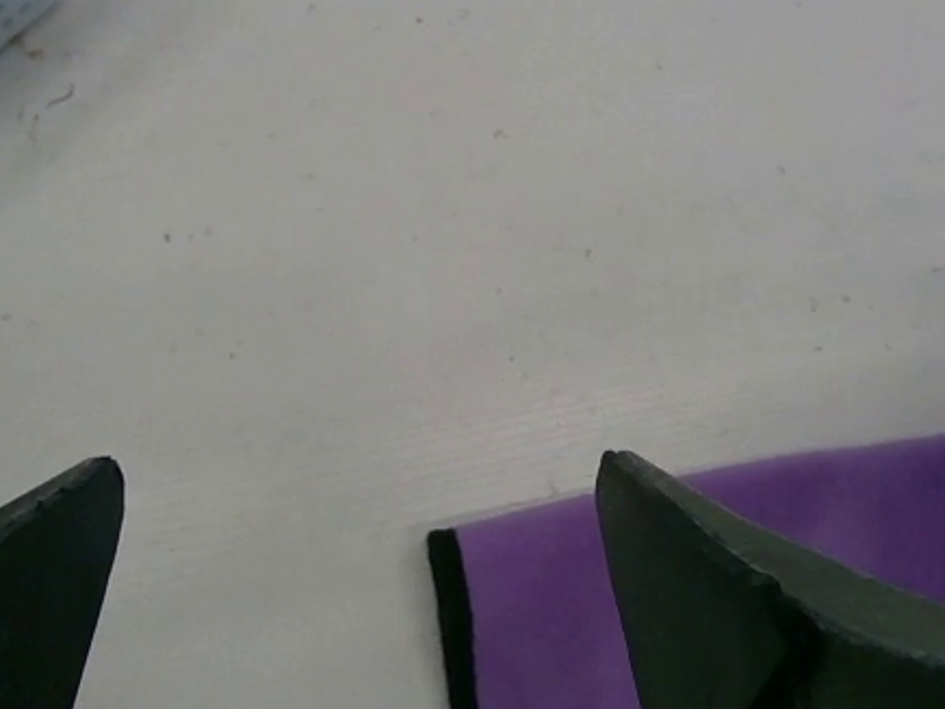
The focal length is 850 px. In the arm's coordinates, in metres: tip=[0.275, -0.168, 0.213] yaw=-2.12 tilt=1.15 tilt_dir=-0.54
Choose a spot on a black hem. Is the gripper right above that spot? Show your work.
Black hem: at (445, 553)
Where the gripper would land: (392, 539)
Offset right in the picture ≈ 0.022 m
Offset up in the picture ≈ -0.005 m
Picture right, in the arm's axes = (cos(yaw), sin(yaw)) = (cos(-2.12), sin(-2.12)) = (-0.522, -0.853)
Picture up, in the arm's axes = (-sin(yaw), cos(yaw)) = (0.853, -0.522)
Move = offset right × picture right + offset up × picture up = 0.022 × (-0.522, -0.853) + (-0.005) × (0.853, -0.522) = (-0.016, -0.016) m
Goal = tip + move = (0.275, -0.168) + (-0.016, -0.016) = (0.259, -0.184) m
Length of the move = √((-0.016)² + (-0.016)²) = 0.023 m
Lined up (within 0.02 m)? 0.023 ≥ 0.02, so no
